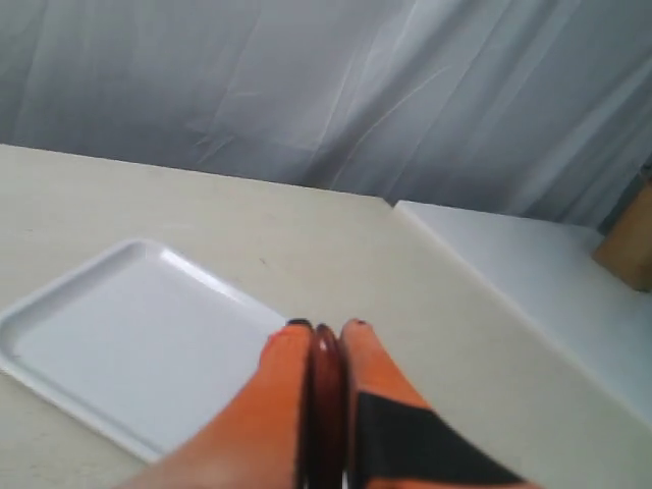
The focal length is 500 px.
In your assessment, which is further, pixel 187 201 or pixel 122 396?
pixel 187 201

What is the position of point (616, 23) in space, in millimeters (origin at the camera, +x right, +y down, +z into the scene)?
(732, -495, 1267)

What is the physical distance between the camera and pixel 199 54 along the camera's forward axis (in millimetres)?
670

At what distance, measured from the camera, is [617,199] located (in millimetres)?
2065

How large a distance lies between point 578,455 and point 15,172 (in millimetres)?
629

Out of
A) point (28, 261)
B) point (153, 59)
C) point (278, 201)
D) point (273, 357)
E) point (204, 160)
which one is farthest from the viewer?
point (204, 160)

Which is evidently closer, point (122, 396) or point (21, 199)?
point (122, 396)

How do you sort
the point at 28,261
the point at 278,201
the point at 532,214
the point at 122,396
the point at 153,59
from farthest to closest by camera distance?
the point at 532,214, the point at 278,201, the point at 153,59, the point at 28,261, the point at 122,396

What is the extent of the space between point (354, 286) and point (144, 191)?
26.3 cm

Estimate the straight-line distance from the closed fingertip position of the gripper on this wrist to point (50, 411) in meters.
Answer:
0.244

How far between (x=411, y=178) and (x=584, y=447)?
0.675m

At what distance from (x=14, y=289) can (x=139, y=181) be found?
0.741ft

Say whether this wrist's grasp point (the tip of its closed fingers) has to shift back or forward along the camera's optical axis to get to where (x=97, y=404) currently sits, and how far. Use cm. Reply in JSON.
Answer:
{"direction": "forward", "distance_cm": 18.5}

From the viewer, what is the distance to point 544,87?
4.026 ft

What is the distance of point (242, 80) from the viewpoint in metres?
0.732

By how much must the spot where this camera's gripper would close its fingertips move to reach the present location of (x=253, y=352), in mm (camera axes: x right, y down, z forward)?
(-60, 76, 292)

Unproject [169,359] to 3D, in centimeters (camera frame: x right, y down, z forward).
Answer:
(-11.1, 9.8, 36.1)

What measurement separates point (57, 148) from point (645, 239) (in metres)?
1.397

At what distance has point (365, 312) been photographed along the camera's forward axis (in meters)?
0.566

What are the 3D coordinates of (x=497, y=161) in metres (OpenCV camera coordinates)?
(0.452, -0.158, 1.315)

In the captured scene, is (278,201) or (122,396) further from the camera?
(278,201)

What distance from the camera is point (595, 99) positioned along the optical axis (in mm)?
1425

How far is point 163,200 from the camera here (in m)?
0.548

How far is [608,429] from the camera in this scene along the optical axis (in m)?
0.633

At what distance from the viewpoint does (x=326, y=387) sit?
0.301ft

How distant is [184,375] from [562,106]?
4.239ft

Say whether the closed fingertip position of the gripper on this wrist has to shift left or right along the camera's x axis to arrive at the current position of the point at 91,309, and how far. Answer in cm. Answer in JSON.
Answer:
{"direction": "left", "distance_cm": 17.0}
